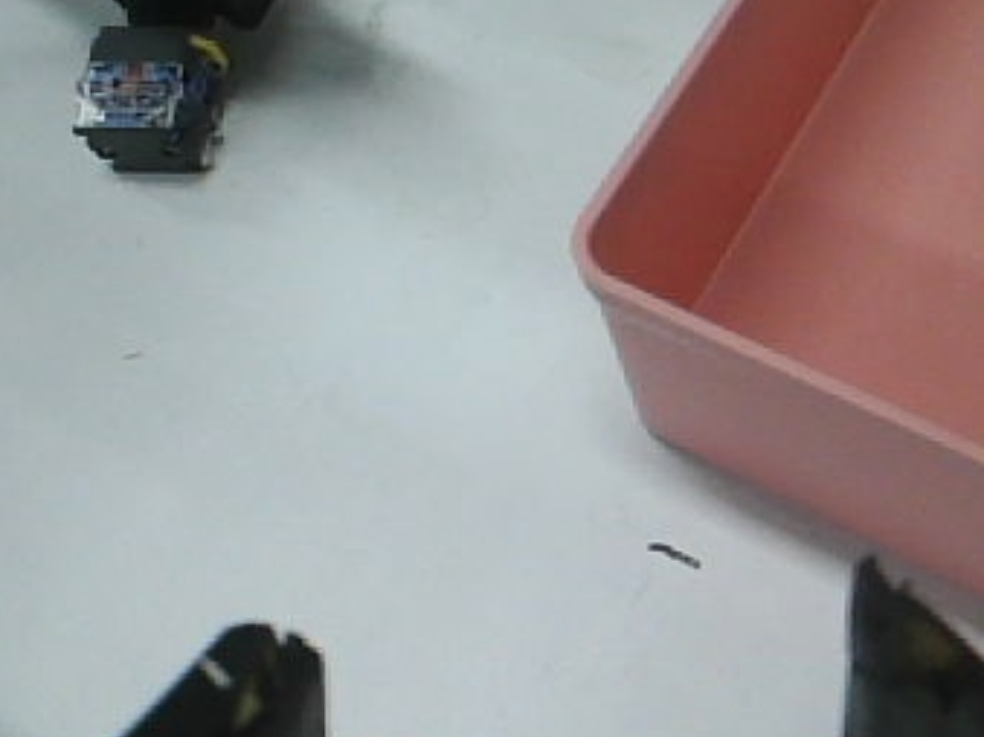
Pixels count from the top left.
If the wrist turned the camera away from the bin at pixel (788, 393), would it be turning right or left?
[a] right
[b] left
[b]
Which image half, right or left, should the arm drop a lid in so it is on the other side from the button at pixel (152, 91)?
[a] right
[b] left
[a]
